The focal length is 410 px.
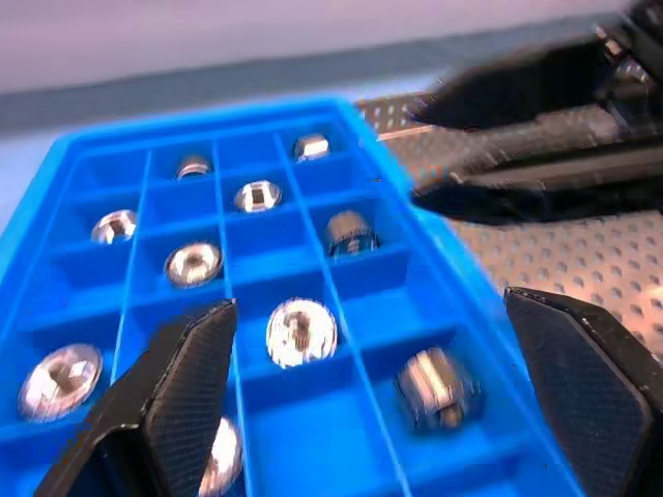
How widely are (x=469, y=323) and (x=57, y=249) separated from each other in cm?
22.4

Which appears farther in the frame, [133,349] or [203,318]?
[133,349]

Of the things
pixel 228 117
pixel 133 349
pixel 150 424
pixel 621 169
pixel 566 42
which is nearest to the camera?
pixel 150 424

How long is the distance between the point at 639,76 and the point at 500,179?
7.7cm

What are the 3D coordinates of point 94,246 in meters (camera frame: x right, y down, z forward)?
(-0.136, -0.003, 0.230)

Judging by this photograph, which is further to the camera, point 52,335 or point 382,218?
point 382,218

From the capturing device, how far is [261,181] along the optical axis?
28.5 cm

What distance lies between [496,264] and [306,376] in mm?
146

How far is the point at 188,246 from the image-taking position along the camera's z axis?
23.7cm

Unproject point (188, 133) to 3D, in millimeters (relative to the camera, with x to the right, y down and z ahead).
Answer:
(-113, -93, 317)

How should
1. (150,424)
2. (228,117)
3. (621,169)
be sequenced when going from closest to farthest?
(150,424) → (621,169) → (228,117)

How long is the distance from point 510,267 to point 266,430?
17.5 centimetres

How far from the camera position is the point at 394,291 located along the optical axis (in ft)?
0.784

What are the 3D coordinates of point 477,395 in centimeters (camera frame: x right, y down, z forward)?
(6.0, 6.0, 17.0)

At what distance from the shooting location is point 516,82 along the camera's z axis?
15.9 centimetres

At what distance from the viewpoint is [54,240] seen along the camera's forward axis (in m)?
0.234

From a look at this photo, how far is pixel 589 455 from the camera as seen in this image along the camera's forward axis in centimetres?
7.2

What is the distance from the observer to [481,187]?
0.403ft

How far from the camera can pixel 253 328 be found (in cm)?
21.9

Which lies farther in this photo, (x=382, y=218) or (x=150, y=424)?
(x=382, y=218)

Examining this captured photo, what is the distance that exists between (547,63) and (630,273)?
0.558 ft

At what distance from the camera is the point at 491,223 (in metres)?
0.133

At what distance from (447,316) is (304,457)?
9.2 cm
